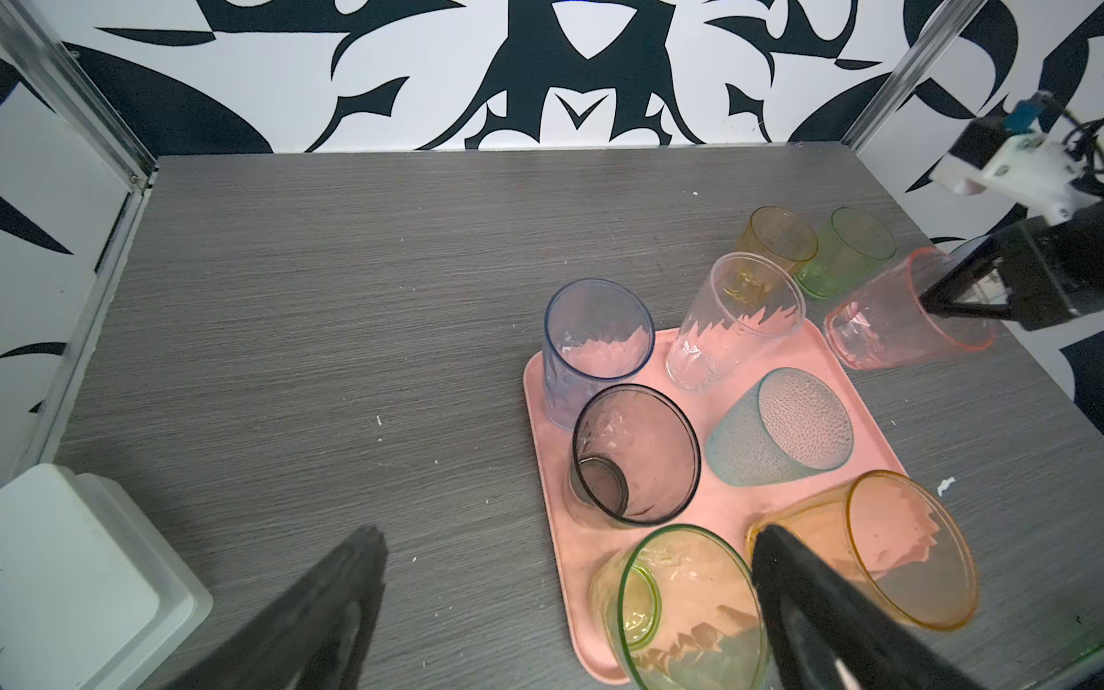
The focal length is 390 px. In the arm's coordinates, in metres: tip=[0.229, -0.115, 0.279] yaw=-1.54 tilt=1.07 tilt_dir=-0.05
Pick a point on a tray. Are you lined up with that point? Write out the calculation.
Tray: pixel (726, 509)
Going straight down, the gripper lands at: (515, 594)
Error right in the picture ≈ 0.198 m
Error up in the picture ≈ 0.063 m
Picture right, in the arm's axes = (cos(yaw), sin(yaw)) = (cos(-1.54), sin(-1.54)) = (0.031, -1.000)
Picture up, in the arm's axes = (-sin(yaw), cos(yaw)) = (1.000, 0.031)
Move = error right × picture right + error up × picture up = 0.198 × (0.031, -1.000) + 0.063 × (1.000, 0.031) = (0.069, -0.196) m
New position = tip + move = (0.229, -0.115) + (0.069, -0.196) = (0.298, -0.311) m
Length of the move = √(0.069² + (-0.196)²) = 0.208 m
Lined up (within 0.02 m)? 0.208 ≥ 0.02, so no
